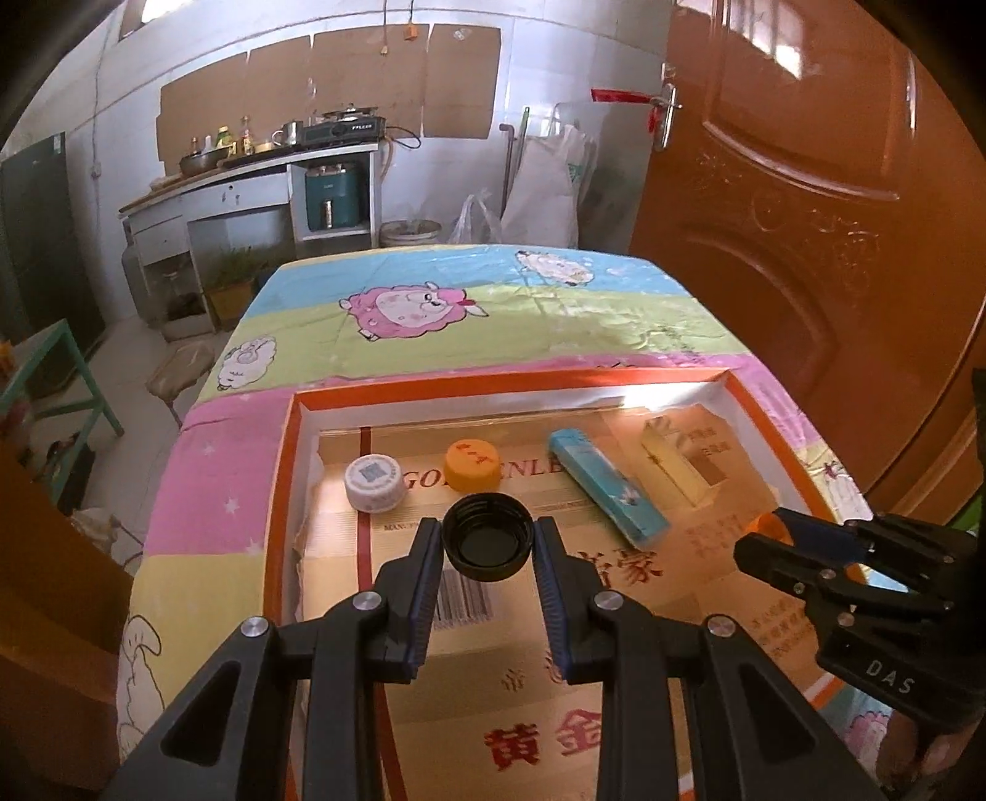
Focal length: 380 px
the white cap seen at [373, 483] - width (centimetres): 2.9
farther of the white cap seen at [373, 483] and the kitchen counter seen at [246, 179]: kitchen counter
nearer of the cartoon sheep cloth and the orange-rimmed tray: orange-rimmed tray
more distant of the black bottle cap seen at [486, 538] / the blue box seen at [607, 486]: blue box
